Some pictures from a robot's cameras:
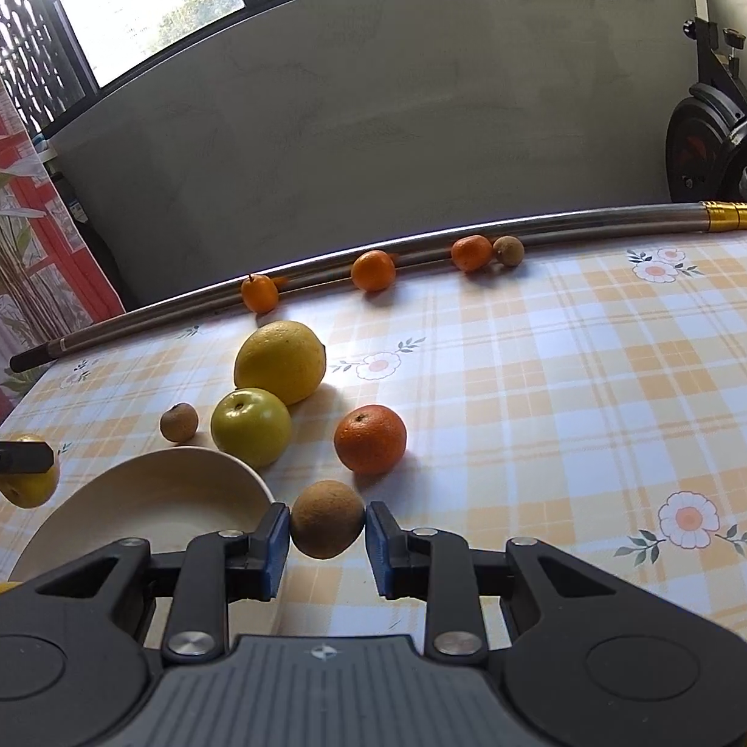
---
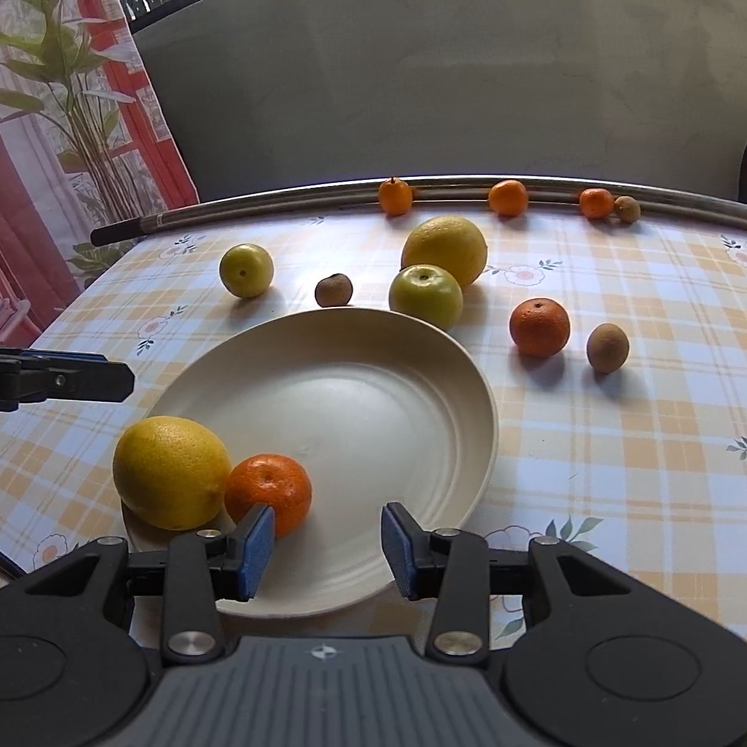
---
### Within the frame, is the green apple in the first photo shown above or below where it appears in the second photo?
below

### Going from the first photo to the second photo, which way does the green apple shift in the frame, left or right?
right

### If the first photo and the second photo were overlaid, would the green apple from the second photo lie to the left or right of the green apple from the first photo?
right

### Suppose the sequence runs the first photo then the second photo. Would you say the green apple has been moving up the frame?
yes

